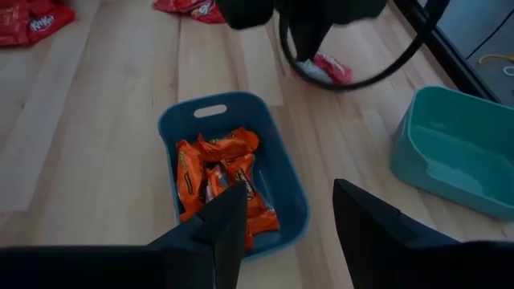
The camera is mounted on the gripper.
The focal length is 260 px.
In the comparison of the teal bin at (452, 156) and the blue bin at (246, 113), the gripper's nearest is the blue bin.
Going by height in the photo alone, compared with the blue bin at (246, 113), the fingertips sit lower.
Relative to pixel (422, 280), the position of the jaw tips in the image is higher.
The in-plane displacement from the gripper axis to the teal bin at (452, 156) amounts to 0.214 m right and 0.061 m down.
